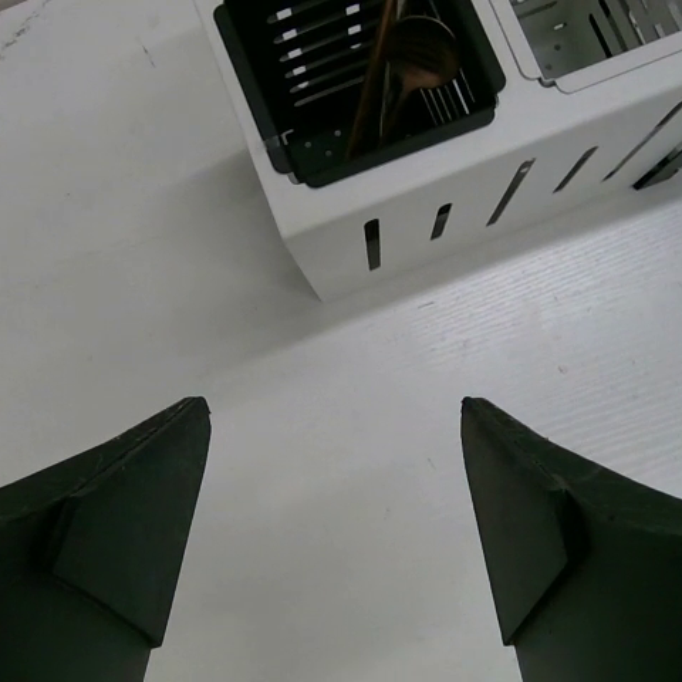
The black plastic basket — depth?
25.3 centimeters.
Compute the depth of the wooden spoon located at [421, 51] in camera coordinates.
20.7 centimeters.
